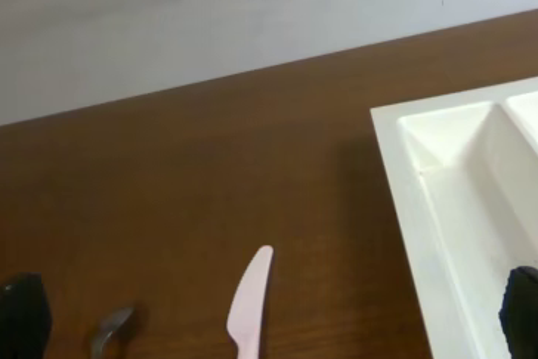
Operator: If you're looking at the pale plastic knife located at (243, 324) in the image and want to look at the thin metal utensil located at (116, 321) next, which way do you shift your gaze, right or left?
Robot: left
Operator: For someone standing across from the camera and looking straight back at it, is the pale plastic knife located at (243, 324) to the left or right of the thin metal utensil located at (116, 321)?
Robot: left
